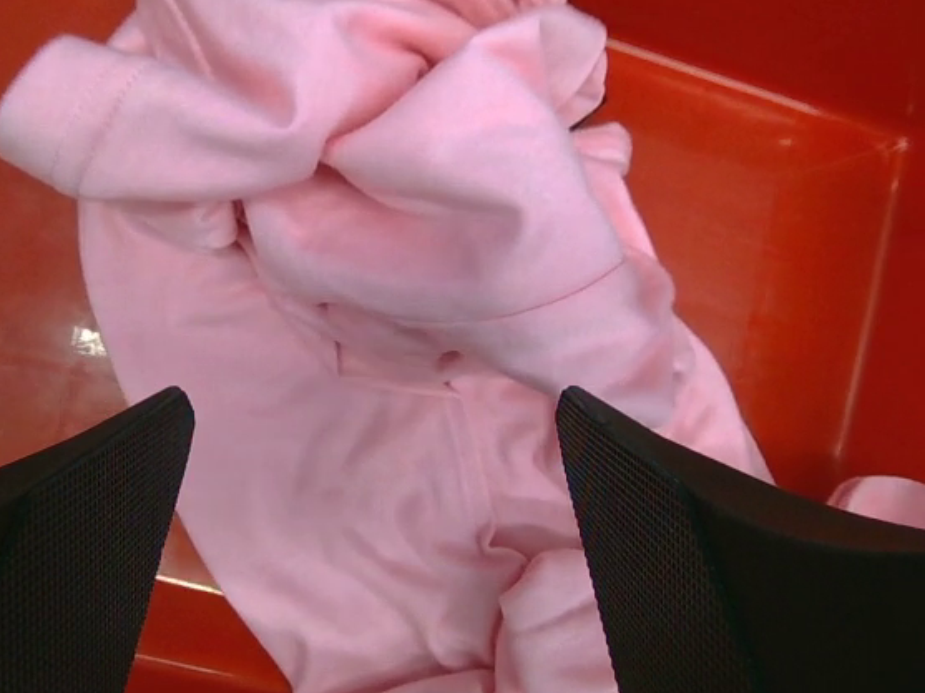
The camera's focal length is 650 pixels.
To line up with the red tray near (768, 87), the gripper should sidestep right.
The red tray near (768, 87) is the target; the vertical direction the pink cloth near (354, 236) needs to travel in the image is up.
The pink cloth near (354, 236), as compared with the red tray near (768, 87), is found further to the left in the image.
